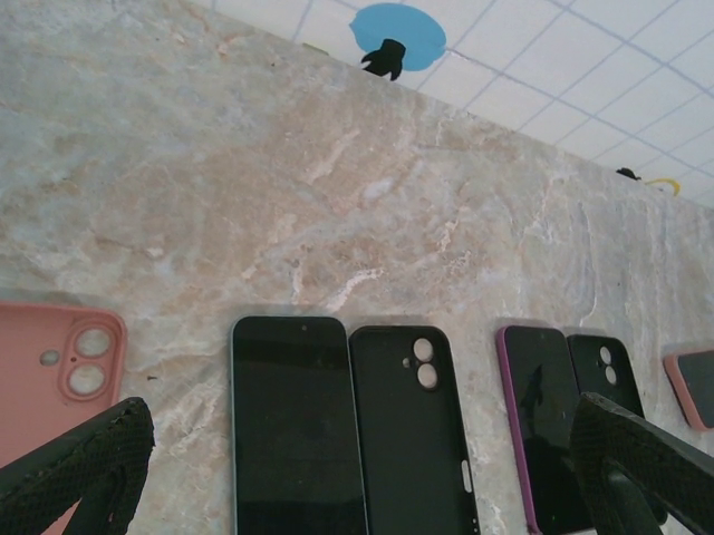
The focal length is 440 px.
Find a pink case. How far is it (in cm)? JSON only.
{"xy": [40, 407], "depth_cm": 19.4}
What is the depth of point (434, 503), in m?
0.26
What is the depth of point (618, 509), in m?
0.08
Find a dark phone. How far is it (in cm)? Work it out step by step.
Position in the image: (296, 448)
Edges: (233, 428), (355, 424)
Size in the image = √((355 - 233)² + (428 - 424)²) = 122 px
True size ≈ 6.9 cm
Depth = focal length × true size / size in the image = 440 × 6.9 / 122 = 24.9 cm
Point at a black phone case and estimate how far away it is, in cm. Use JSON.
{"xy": [413, 440], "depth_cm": 27.2}
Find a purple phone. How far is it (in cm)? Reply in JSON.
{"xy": [541, 390], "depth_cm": 33.1}
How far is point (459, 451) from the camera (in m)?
0.28
